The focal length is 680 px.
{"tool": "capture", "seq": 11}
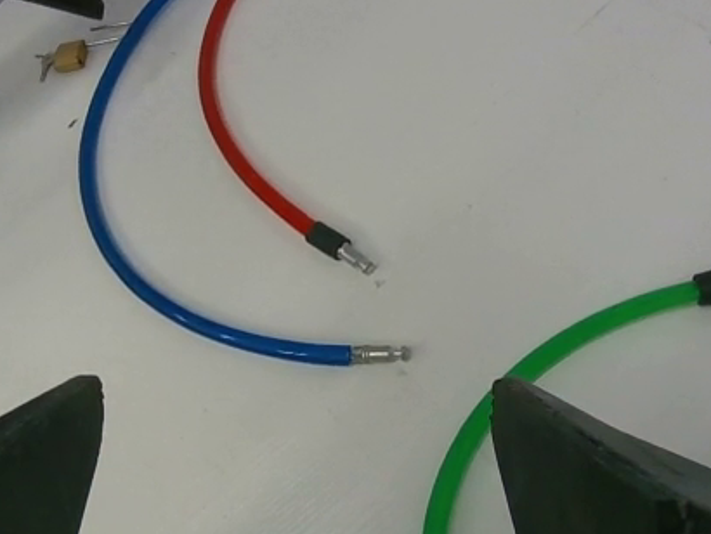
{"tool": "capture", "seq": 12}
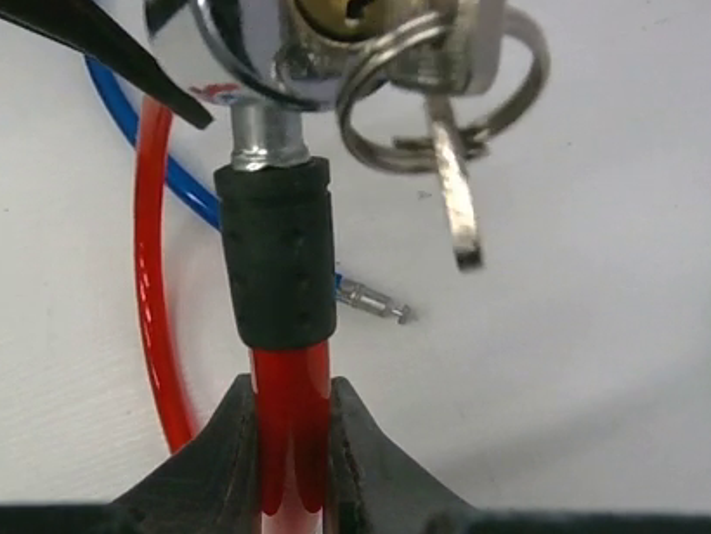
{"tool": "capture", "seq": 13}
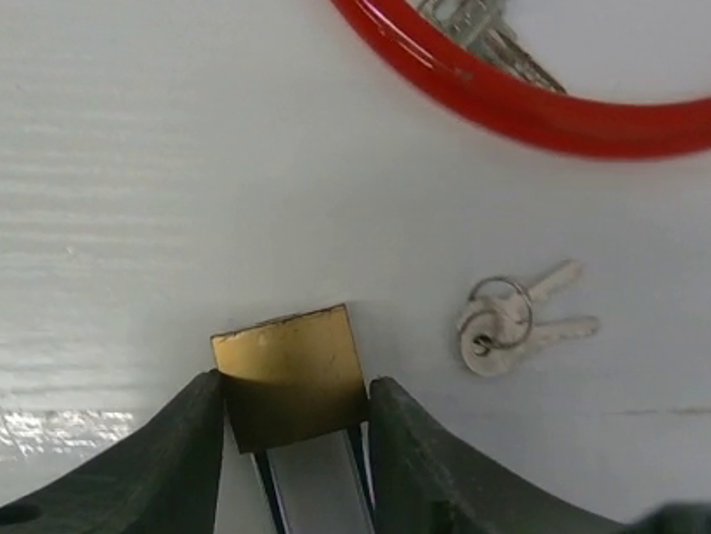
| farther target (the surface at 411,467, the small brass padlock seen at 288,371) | The small brass padlock seen at 288,371 |
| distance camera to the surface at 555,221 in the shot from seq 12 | 32 cm |
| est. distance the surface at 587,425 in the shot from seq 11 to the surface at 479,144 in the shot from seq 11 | 36 cm |
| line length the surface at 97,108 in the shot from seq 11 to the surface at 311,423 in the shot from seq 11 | 35 cm |
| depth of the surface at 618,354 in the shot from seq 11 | 37 cm |
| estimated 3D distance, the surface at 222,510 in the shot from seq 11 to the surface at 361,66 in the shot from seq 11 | 33 cm |
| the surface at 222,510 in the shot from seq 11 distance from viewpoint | 38 cm |
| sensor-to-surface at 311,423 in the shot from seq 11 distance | 39 cm |
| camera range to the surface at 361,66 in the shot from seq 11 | 52 cm |
